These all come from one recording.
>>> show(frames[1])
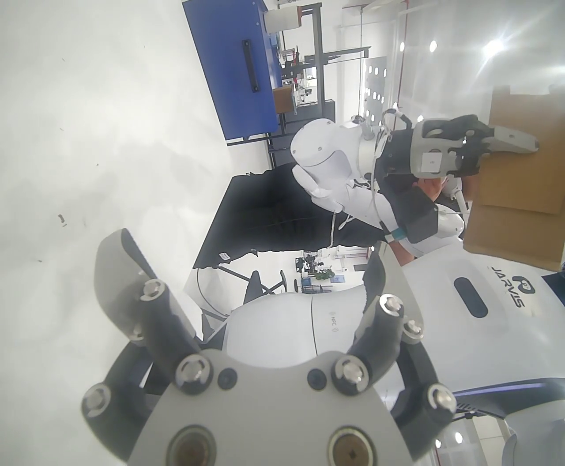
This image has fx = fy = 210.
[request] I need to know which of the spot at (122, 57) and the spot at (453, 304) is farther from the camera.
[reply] the spot at (453, 304)
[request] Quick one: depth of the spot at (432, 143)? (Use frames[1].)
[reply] ~21.7 centimetres
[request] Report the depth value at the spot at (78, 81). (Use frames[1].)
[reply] ~21.1 centimetres
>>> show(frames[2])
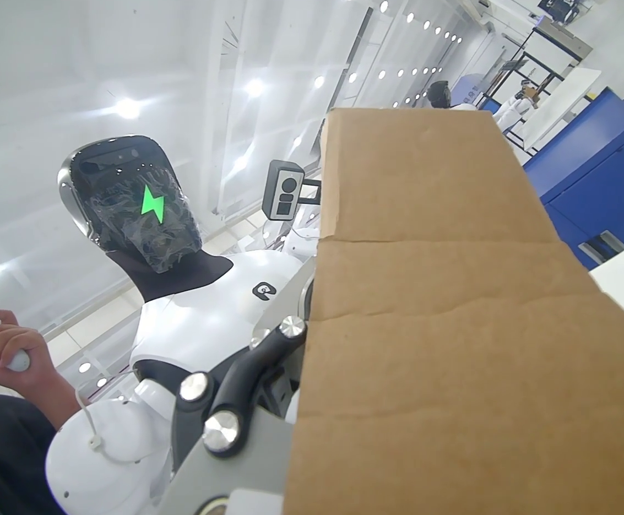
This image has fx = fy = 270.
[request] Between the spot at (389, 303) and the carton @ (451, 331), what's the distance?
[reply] ~1.6 centimetres
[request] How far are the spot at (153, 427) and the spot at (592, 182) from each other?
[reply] ~119.7 centimetres
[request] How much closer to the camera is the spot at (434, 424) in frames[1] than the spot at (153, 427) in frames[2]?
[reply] 26.9 centimetres
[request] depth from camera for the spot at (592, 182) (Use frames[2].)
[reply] ~72.2 centimetres
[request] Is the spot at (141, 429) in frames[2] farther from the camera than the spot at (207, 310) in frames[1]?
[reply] no
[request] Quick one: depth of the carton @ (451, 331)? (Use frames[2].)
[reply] ~6.4 centimetres
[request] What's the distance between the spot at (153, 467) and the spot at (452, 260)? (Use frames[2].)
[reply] ~40.1 centimetres
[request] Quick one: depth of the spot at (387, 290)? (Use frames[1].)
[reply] ~9.2 centimetres
